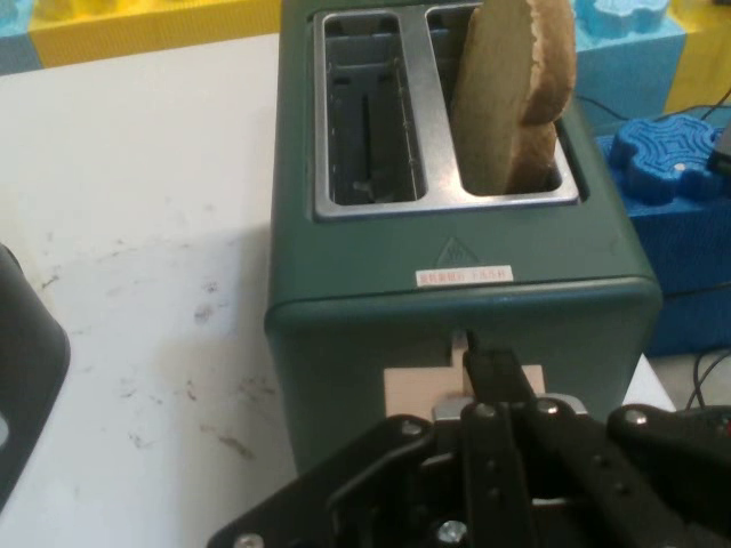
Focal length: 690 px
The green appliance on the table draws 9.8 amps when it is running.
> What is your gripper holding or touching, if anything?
It appears to be touching the tan piece on the front of the green appliance.
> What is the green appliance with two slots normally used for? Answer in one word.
Toasting
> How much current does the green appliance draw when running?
9.8 amps
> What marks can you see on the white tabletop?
Dark smudges and scuffs
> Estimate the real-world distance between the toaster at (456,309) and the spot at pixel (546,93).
8.3 centimeters
